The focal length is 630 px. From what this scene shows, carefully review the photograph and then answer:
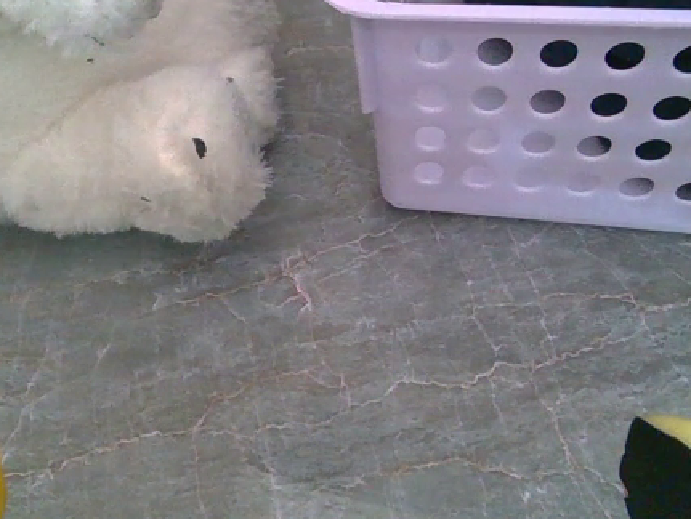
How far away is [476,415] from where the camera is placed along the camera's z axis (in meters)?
0.172

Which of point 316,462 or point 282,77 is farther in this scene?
point 282,77

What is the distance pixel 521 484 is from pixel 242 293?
96mm

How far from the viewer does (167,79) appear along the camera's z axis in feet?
0.536

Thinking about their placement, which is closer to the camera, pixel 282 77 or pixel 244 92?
pixel 244 92

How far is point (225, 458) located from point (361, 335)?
0.051m

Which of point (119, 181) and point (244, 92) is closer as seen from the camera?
point (119, 181)

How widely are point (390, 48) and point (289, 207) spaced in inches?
3.18

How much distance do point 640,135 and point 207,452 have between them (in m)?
0.141

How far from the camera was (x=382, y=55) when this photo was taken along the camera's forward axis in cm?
15.5

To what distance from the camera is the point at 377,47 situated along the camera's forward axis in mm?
153

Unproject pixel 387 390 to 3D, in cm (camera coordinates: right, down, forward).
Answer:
(1.1, 3.6, 17.8)

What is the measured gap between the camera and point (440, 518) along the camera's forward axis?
157mm

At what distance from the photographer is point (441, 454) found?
16.6 centimetres

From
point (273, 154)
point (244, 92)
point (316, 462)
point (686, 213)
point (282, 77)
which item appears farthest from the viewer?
point (282, 77)

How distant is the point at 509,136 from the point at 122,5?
10.6 cm

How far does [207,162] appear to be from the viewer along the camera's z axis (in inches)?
6.54

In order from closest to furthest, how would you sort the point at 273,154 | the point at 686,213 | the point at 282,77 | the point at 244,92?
the point at 686,213
the point at 244,92
the point at 273,154
the point at 282,77

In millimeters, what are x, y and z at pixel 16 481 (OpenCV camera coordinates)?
(-89, 60, 168)

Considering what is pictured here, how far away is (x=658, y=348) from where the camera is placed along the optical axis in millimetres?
180

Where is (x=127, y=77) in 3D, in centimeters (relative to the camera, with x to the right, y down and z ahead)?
(-5.7, -4.7, 15.8)

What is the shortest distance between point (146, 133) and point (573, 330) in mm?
130

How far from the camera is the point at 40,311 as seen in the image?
20.0cm
